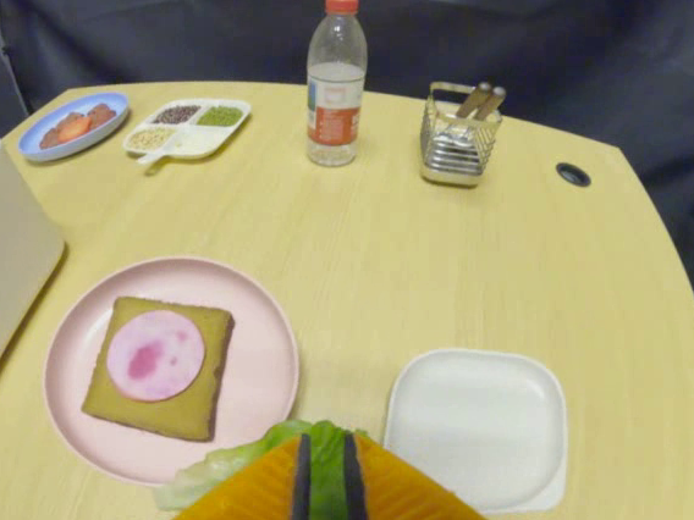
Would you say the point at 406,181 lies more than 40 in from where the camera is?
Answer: No.
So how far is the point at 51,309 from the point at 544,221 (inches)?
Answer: 21.0
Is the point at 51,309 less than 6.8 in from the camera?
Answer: No.
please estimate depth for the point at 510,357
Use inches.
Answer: 11.2
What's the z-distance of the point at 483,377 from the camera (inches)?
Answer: 11.0
